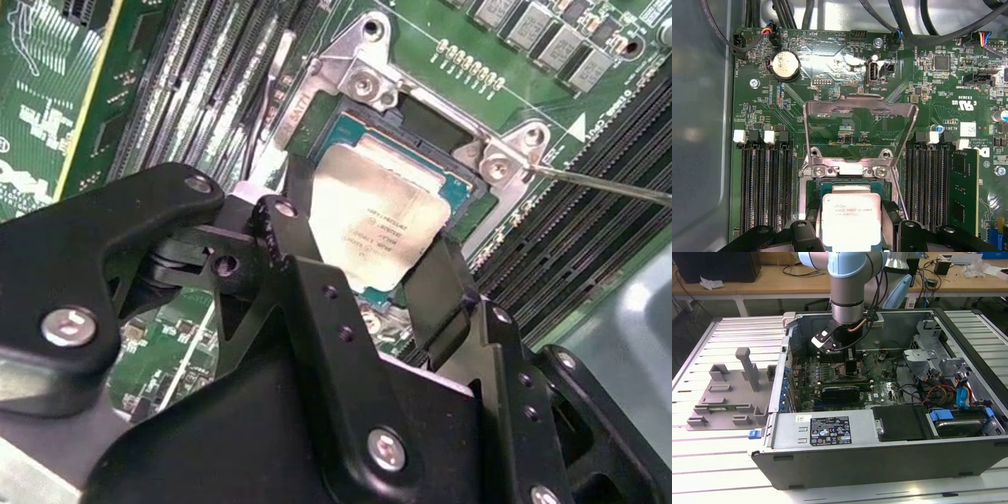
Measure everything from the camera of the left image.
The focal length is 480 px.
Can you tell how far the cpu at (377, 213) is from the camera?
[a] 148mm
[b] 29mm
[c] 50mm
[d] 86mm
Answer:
a
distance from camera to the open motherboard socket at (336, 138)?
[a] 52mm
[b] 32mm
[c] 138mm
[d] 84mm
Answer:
c
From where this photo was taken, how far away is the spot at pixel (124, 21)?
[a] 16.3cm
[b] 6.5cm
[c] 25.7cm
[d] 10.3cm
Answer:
d
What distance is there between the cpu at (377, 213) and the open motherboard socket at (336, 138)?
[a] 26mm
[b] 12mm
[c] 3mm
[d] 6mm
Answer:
a
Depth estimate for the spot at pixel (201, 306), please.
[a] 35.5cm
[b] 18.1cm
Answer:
b
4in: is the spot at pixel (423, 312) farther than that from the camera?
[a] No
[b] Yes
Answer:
b
